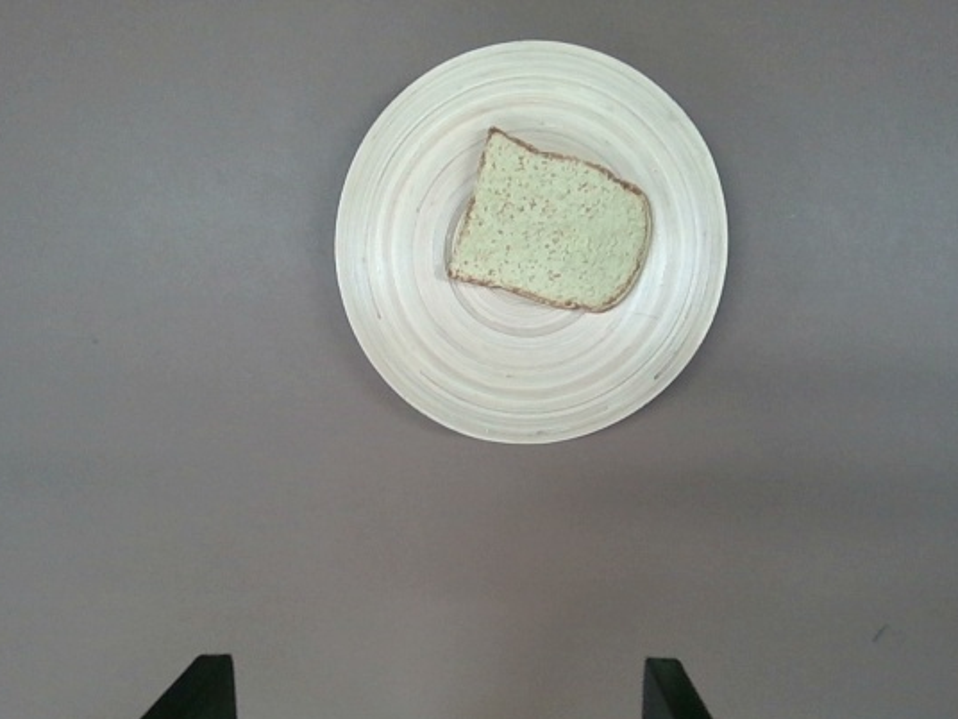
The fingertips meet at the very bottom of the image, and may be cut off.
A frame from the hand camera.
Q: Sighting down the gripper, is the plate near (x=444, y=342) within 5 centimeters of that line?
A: No
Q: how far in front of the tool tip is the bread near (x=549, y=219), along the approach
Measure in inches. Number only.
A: 15.4
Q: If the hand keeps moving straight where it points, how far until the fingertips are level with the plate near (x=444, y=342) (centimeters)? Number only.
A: 41.9
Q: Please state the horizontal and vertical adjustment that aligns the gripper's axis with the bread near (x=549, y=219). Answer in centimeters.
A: right by 6.1 and up by 19.7
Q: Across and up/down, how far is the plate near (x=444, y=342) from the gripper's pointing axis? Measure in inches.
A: left by 0.9 and up by 4.1
